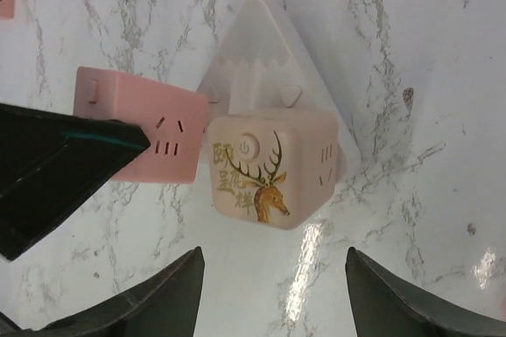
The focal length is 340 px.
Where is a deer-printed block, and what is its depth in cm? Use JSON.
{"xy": [273, 161], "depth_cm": 16.9}
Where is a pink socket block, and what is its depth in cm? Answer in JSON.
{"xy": [170, 113], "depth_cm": 20.0}
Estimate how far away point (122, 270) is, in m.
0.369
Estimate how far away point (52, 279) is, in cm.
43.3
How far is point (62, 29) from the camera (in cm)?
39.1
